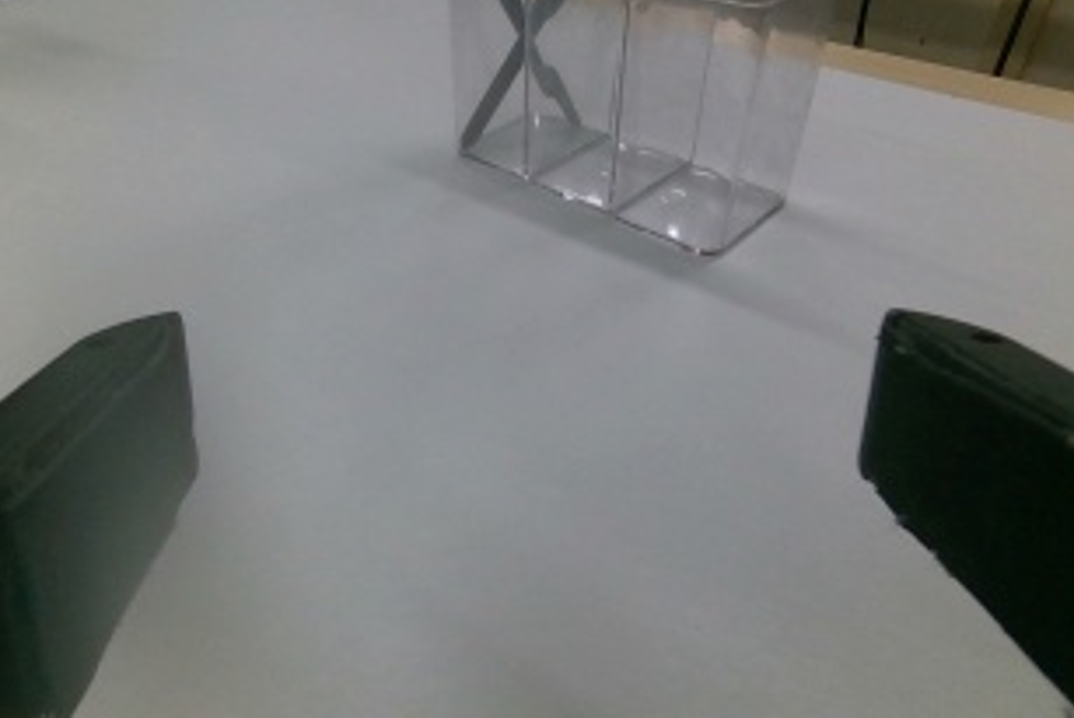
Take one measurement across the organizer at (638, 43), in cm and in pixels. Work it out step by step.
True span ~ 13.0 cm
Edge pixels: (454, 45), (812, 86)
Span in pixels = sqrt((812 - 454)**2 + (86 - 45)**2) = 360 px
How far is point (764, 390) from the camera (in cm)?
20.7
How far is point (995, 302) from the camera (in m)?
0.234
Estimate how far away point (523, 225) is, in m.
0.281
